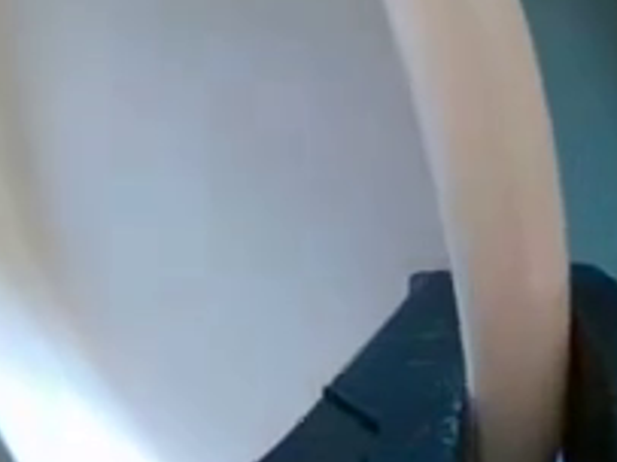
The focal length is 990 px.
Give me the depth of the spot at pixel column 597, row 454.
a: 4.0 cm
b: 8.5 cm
b
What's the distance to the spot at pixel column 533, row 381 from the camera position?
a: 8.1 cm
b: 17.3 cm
a
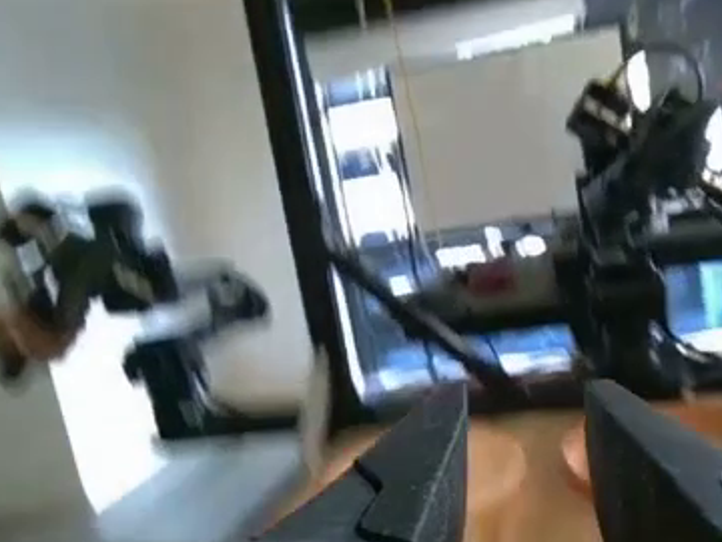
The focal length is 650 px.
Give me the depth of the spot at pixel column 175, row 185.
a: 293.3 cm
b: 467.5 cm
a
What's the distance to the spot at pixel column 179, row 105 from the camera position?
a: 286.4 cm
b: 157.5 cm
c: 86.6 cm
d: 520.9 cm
a
